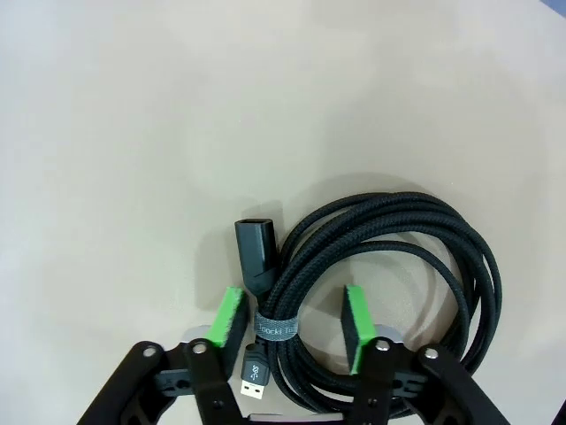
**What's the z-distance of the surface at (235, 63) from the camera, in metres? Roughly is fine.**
The range from the camera to the surface at (235, 63) is 0.14 m.

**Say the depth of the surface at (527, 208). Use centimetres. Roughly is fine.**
Seen from the camera, the surface at (527, 208) lies at a depth of 15 cm.

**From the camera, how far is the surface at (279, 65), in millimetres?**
The camera is separated from the surface at (279, 65) by 140 mm.

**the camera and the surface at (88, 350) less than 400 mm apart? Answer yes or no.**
Yes

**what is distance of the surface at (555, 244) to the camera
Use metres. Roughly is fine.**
Relative to the camera, the surface at (555, 244) sits at a depth of 0.16 m.

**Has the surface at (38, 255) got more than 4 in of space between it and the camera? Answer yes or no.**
Yes

